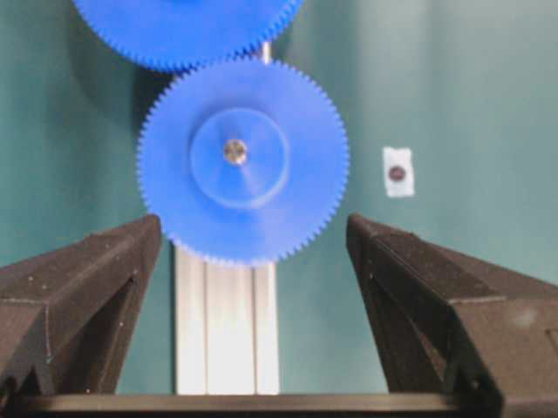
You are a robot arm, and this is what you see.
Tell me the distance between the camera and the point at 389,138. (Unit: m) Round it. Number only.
0.36
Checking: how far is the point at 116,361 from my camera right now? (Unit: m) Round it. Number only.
0.13
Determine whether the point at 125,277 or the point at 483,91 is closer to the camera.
point at 125,277
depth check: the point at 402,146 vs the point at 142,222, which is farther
point at 402,146
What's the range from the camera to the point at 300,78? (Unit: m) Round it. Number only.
0.32
